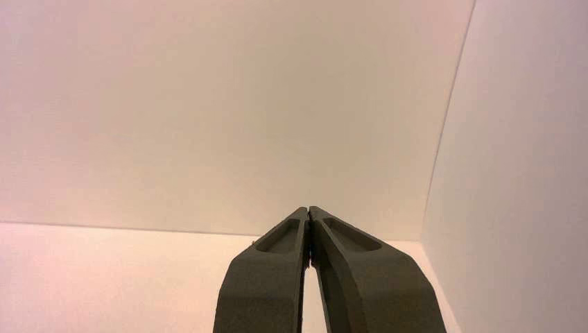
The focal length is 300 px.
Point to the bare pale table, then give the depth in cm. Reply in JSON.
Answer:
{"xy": [111, 278], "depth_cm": 59.6}

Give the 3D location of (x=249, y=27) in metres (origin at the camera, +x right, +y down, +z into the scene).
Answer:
(-0.076, -0.245, 0.524)

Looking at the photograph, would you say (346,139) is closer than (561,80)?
No

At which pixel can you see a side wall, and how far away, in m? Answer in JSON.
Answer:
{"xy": [520, 173], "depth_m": 0.405}

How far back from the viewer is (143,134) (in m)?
0.621

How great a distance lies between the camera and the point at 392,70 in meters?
0.541

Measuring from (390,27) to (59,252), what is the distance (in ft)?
2.760

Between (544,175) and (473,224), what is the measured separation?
0.508 feet

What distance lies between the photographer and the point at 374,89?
555 mm

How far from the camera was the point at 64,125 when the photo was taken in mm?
626

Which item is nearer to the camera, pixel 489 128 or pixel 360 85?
pixel 489 128

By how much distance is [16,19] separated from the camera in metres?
0.549

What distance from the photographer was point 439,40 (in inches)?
20.43

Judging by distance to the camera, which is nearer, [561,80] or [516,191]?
[561,80]

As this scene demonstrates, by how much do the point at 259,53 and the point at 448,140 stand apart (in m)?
0.397

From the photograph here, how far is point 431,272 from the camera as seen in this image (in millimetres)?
607

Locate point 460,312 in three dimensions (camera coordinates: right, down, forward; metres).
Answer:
(0.298, 0.262, 0.518)

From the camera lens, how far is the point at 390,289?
70 mm

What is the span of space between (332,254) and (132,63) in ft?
2.007
